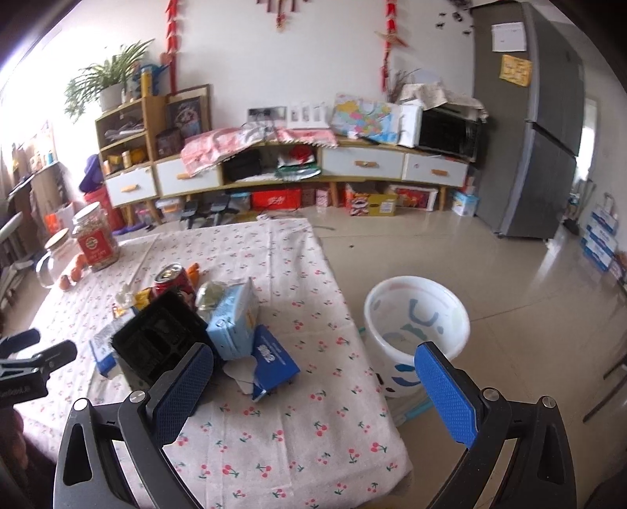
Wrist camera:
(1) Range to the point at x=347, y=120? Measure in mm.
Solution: 1209
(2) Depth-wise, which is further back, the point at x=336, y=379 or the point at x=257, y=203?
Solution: point at x=257, y=203
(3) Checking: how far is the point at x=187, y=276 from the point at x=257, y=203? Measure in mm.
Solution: 1086
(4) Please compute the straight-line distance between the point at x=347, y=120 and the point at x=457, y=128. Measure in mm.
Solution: 665
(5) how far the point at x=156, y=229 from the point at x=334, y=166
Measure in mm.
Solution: 1094
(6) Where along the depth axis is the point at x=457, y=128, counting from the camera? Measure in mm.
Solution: 1026
